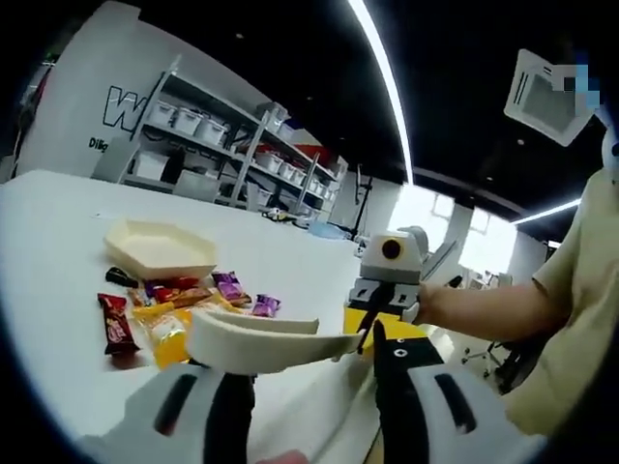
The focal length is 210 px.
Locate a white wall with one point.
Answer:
[87, 76]

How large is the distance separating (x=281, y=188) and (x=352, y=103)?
6.804ft

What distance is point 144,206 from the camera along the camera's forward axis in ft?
1.63

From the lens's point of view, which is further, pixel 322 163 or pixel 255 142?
pixel 322 163

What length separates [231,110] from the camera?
2.15 m

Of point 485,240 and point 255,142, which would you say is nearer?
point 255,142

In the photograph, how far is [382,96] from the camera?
2.41 meters

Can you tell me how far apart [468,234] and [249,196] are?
523.1 cm

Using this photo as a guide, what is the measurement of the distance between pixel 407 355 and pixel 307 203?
4455 mm

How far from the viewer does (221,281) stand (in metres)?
0.28

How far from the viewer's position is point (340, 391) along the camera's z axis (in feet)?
0.51

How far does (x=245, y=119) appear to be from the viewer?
7.801 feet

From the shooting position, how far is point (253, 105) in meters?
2.86

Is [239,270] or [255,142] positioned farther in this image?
[255,142]

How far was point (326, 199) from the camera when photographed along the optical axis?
470.5cm

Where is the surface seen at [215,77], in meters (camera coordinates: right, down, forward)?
(-1.446, -2.266, 2.092)

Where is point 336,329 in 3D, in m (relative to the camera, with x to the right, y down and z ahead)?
(0.034, 0.148, 0.285)

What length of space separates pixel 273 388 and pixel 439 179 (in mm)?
5177
